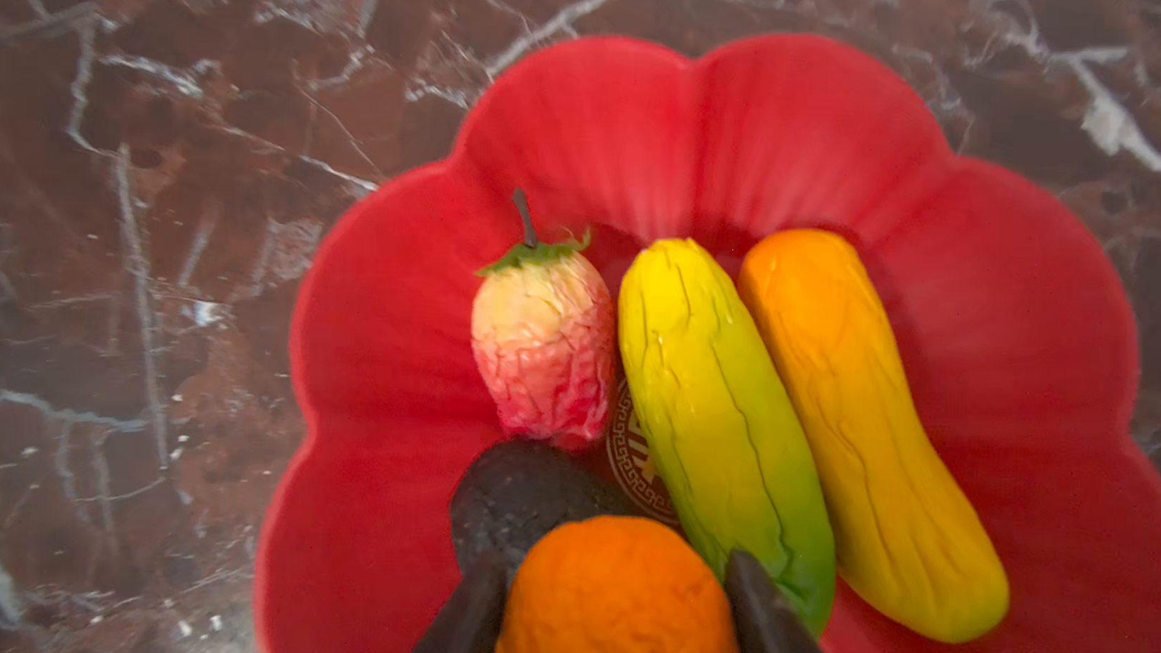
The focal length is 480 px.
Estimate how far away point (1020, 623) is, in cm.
13.8
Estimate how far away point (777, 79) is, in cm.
16.5
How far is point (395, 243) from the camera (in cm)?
15.8
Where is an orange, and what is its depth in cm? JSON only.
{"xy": [615, 644], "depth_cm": 7.2}
